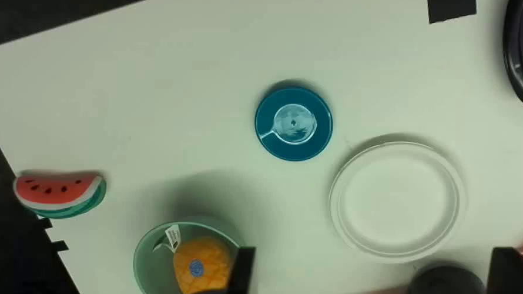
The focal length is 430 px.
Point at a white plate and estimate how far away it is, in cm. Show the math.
Pixel: (396, 199)
Opposite edges: (340, 171), (454, 228)
Size in pixels = √((454 - 340)² + (228 - 171)²) = 127 px
Actual size ≈ 17.2 cm
Depth = focal length · actual size / size in pixels = 430 · 17.2 / 127 = 58.2 cm
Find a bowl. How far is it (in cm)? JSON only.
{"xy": [154, 276], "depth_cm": 60.1}
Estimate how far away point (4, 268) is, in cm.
178.9
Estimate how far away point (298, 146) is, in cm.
55.5
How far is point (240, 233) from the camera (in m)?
0.635
